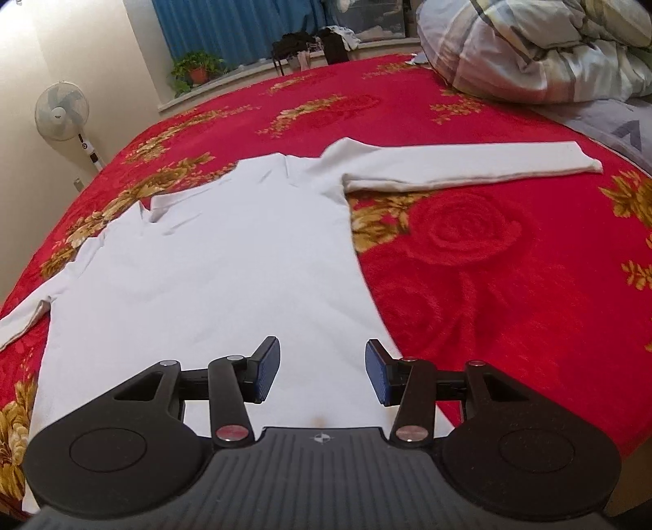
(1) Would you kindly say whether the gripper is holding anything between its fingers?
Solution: No, it isn't.
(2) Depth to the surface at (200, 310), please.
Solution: 11.6 in
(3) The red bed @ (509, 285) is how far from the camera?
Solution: 9.6 in
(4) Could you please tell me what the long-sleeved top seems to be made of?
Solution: It seems to be made of soft fabric.
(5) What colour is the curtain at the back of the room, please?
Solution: The curtain is blue.
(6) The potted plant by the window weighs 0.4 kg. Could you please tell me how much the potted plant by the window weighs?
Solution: The potted plant weighs 0.4 kg.
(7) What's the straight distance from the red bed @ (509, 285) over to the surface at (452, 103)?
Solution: 23.9 in
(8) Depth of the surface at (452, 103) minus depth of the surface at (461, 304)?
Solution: 15.3 in
